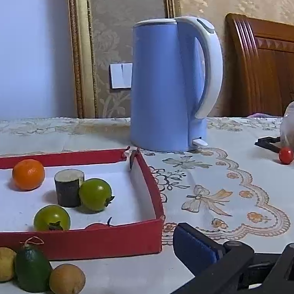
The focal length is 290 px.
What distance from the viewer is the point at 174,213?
311 millimetres

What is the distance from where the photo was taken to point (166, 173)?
413 millimetres

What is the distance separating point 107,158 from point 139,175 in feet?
0.197

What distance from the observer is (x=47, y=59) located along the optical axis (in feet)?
3.362

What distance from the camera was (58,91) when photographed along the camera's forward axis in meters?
1.069

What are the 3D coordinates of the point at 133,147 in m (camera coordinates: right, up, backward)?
(-0.025, 0.000, -0.539)

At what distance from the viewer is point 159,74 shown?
48.2 centimetres

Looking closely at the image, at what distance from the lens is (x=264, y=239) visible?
0.259 metres

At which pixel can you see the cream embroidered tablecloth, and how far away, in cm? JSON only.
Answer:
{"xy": [257, 204], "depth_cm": 32.5}

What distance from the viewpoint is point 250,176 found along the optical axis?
0.399 meters

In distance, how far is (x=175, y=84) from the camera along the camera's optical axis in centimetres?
48.3

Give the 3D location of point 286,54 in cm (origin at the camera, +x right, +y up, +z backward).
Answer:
(64.8, 40.8, -114.5)

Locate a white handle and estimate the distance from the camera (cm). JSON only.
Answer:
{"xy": [214, 65], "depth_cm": 43.2}

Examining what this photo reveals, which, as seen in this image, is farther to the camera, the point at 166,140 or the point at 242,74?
the point at 242,74

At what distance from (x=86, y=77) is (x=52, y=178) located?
2.192 ft

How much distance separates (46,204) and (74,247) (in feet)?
0.383

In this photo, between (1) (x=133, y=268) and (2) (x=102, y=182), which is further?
(2) (x=102, y=182)

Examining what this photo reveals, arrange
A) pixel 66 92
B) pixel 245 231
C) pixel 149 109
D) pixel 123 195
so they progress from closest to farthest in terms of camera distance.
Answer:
pixel 245 231 < pixel 123 195 < pixel 149 109 < pixel 66 92

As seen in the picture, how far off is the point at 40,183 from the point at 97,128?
0.326m

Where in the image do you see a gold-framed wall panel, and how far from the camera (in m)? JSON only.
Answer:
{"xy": [118, 7], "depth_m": 0.963}
